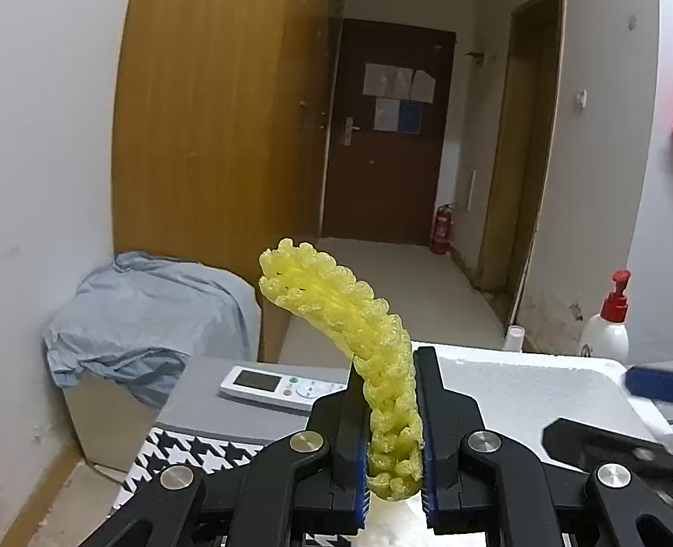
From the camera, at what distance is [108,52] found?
1.114 m

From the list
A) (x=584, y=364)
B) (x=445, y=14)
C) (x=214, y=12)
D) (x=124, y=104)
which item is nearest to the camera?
(x=584, y=364)

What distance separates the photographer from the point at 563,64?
1.704 m

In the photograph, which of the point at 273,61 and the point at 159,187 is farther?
the point at 159,187

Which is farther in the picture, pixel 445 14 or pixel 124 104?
pixel 445 14

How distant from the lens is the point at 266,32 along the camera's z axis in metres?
1.162

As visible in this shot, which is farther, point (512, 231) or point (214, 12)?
point (512, 231)

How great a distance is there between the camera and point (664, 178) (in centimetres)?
113.1

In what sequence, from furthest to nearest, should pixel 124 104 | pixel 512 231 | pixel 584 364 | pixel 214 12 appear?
pixel 512 231
pixel 124 104
pixel 214 12
pixel 584 364

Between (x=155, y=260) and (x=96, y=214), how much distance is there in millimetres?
269

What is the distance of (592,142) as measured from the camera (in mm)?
1484

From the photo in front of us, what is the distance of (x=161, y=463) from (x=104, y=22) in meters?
1.322

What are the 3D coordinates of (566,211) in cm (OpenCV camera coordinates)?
(105.1, -28.2, 172.1)

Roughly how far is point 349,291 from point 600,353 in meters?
0.382

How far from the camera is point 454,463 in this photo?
7.5 centimetres

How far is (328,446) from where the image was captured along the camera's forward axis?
82 millimetres

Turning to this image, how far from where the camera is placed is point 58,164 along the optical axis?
1008 millimetres

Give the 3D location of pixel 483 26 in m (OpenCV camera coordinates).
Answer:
(1.189, -2.087, 2.964)

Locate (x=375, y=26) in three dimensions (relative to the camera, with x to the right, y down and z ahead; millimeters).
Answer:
(300, -2225, 3343)

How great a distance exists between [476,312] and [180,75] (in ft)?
7.084

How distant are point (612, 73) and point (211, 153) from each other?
156.3 cm

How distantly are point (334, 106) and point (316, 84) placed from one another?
4.425ft

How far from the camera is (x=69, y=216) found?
1114 mm
